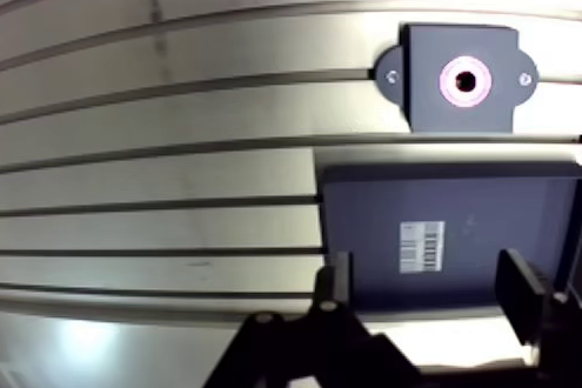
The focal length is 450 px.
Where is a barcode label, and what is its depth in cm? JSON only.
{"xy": [420, 233], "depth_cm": 36.8}
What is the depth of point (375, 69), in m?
0.299
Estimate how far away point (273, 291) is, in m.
0.410
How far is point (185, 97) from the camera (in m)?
0.317
